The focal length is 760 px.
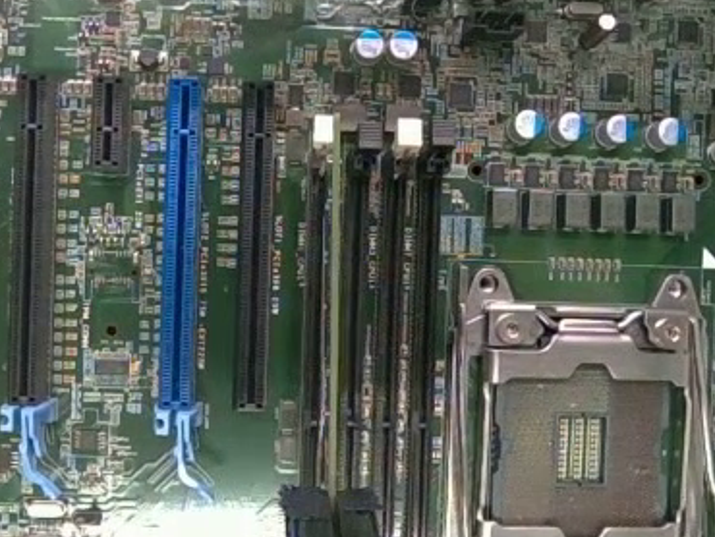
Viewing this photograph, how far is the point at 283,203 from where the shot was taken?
0.710 ft

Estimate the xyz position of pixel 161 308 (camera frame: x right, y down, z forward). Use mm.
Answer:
(-55, 11, 210)

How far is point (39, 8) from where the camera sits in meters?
0.21

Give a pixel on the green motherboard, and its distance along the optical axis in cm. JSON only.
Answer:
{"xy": [111, 33], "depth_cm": 21.1}

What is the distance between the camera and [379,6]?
220mm

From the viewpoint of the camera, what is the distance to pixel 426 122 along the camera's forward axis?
0.21 metres

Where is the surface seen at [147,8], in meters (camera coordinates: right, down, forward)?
(-0.060, -0.074, 0.212)

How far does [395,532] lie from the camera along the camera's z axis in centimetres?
21.8

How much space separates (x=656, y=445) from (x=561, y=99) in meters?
0.10

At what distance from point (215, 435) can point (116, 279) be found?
5.2 centimetres

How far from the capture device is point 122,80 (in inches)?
8.05

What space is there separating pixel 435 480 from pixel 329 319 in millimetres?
56

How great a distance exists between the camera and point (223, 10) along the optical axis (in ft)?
0.70

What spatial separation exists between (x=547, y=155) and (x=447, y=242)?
0.04 meters

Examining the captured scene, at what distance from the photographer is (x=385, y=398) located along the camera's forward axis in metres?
0.22

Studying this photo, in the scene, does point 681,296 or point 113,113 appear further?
point 681,296

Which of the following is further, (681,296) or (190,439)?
(681,296)
